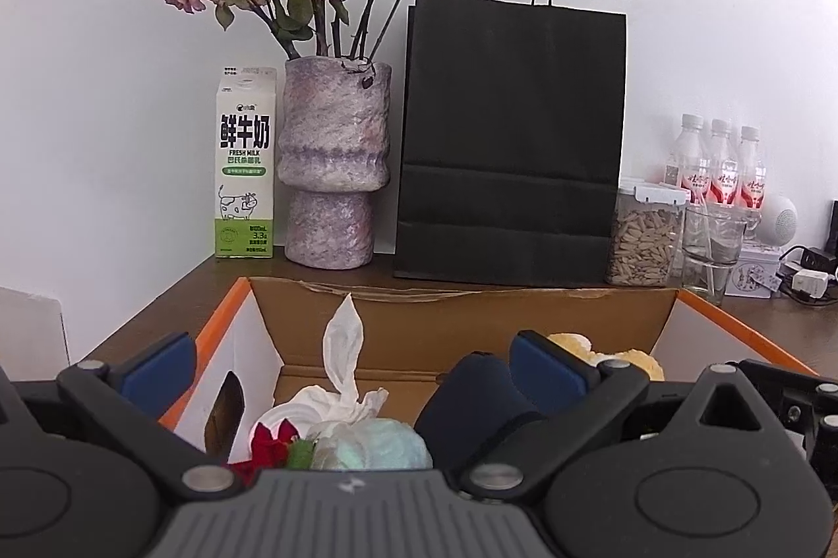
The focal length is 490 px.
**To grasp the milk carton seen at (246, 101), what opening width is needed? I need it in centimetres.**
about 7.0 centimetres

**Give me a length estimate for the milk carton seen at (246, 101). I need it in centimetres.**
about 23.2 centimetres

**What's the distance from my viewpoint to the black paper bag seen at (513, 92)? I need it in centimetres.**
about 51.6 centimetres

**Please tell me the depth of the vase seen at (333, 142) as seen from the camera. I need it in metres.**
about 0.527 metres

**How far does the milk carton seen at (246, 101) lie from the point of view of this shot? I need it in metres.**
about 0.560 metres

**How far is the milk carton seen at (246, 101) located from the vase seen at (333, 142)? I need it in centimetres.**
about 12.3 centimetres

